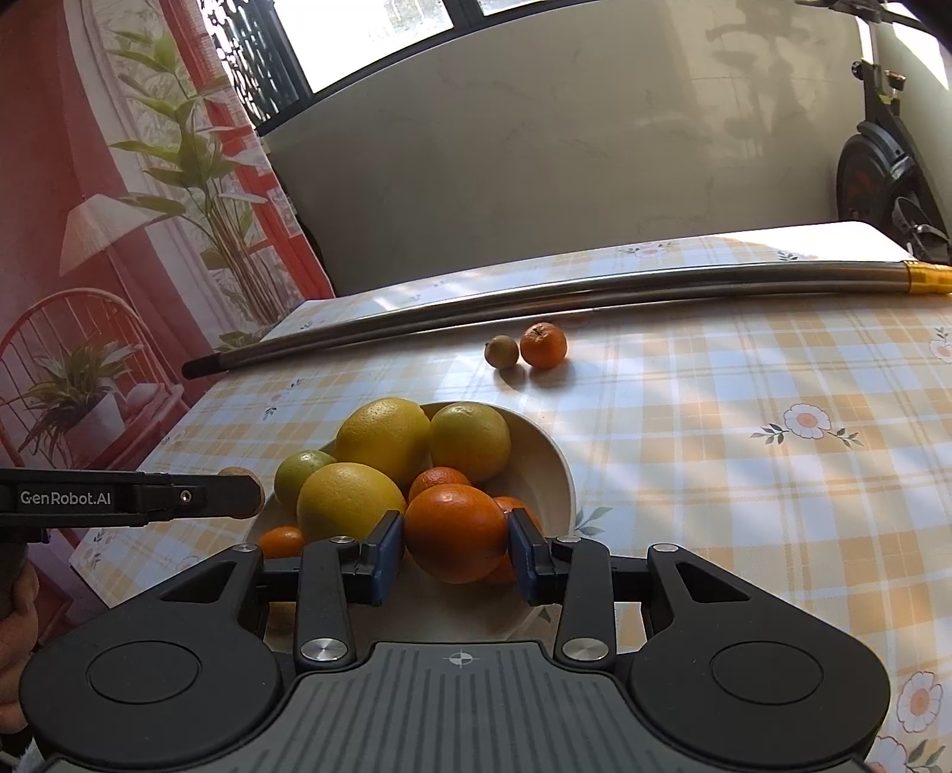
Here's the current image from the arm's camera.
The small orange near x=543, y=345 doesn't move. Which way, right or left, does the large yellow dimpled citrus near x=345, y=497 need to travel in the image to reach it?
Right
To get to the small orange near x=543, y=345, which way along the depth axis does the large yellow dimpled citrus move, closer to the camera or farther from it?
Farther
Which vertical direction in the image is the large yellow dimpled citrus from the small orange near x=543, y=345? Answer up or down.
Down
Is the small orange near x=543, y=345 over 2 cm wide? (Y/N)
Y
